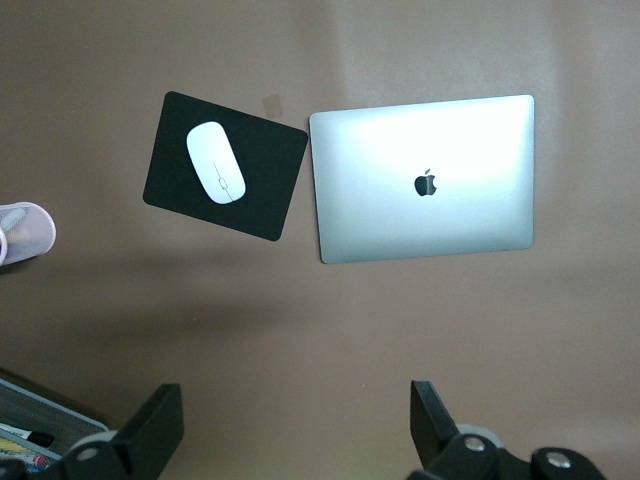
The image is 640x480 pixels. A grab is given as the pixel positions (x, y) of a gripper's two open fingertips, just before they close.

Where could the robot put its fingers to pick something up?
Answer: [[193, 173], [242, 153]]

